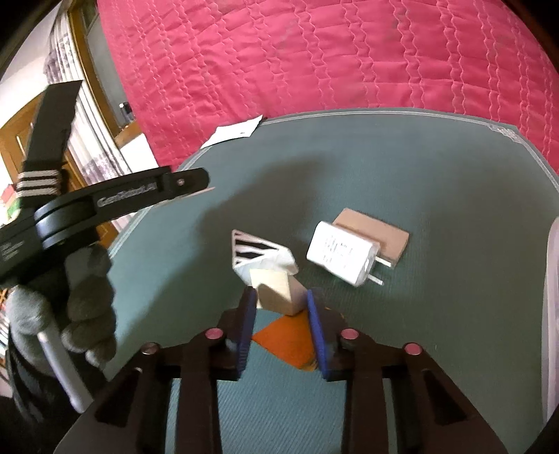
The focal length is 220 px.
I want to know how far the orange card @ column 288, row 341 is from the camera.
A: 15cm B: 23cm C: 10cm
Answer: C: 10cm
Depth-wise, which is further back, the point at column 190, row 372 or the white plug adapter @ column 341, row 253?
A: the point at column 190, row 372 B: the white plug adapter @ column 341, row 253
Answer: B: the white plug adapter @ column 341, row 253
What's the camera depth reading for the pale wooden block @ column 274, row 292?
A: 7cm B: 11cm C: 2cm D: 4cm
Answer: B: 11cm
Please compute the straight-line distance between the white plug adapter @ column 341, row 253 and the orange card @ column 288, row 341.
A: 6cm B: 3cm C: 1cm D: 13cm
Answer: A: 6cm
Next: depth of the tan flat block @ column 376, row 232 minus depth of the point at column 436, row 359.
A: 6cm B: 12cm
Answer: A: 6cm
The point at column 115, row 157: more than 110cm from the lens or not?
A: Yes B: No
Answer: A: Yes
